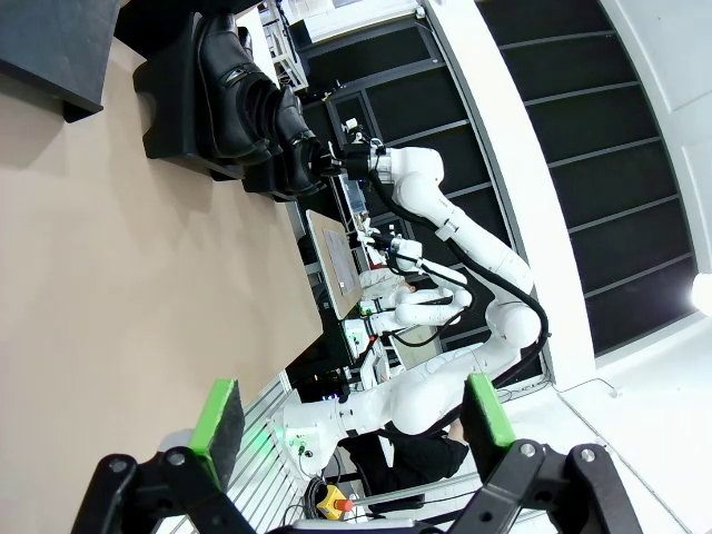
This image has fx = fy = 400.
The z-distance from the camera to the spot at pixel <104, 26> is 30.5 centimeters.
The z-distance from the camera to the spot at pixel <114, 191> is 41.7 centimeters.
The depth at the spot at pixel <214, 305> is 59.9 centimeters.
The camera is separated from the spot at pixel <185, 223> by 57.8 centimeters.
The z-distance from the camera to the spot at pixel <204, 270> is 60.1 centimeters.
